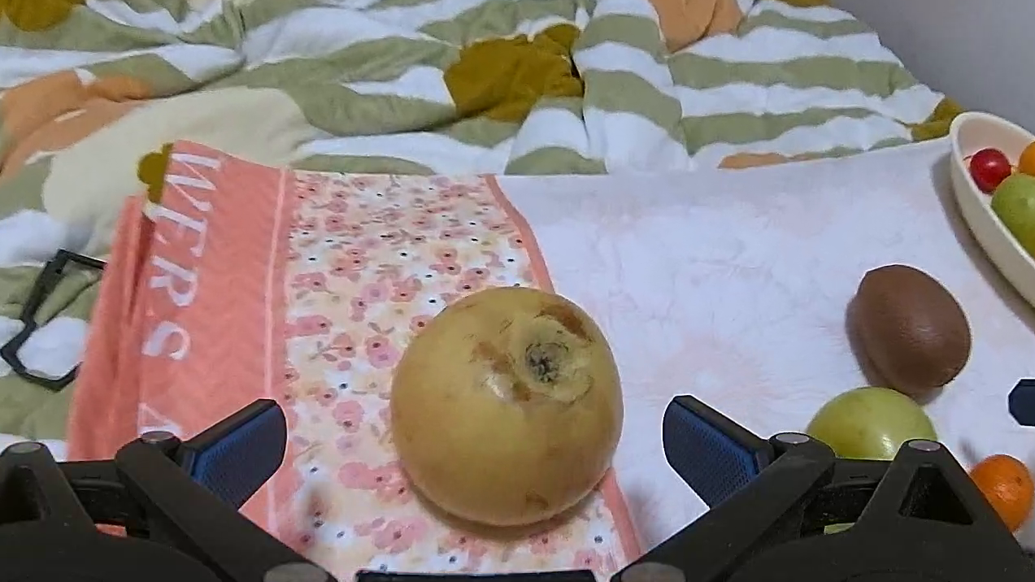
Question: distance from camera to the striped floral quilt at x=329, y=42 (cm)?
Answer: approximately 69.3 cm

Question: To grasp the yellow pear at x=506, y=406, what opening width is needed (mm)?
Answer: approximately 67 mm

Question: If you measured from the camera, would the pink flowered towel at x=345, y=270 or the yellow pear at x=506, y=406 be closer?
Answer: the yellow pear

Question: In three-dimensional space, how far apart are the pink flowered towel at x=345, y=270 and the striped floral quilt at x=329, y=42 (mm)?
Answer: approximately 534 mm

